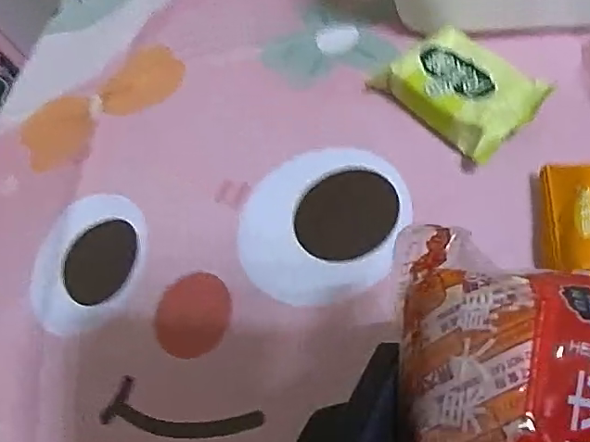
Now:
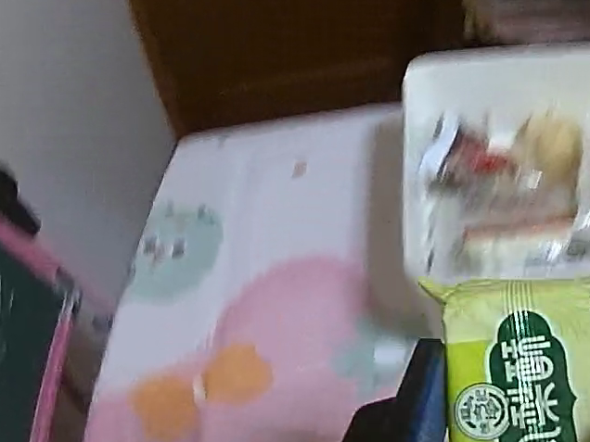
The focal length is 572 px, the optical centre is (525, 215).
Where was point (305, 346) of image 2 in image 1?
[233, 39]
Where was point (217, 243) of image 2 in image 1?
out of view
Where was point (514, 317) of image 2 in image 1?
moved
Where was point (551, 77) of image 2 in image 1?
out of view
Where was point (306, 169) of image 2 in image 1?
out of view
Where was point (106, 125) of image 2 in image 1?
out of view
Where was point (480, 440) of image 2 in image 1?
moved
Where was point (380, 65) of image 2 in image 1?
out of view
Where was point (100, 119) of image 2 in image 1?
out of view
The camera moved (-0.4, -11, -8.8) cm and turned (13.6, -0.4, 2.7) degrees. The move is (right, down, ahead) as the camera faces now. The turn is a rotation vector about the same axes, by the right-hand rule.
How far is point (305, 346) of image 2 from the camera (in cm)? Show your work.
In image 1: (233, 39)
Lens distortion: too large to triangulate
Depth by eye ~ 36.3 cm
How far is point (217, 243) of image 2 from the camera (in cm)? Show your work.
In image 1: out of view, so can't triangulate
Depth by eye ~ 43.0 cm
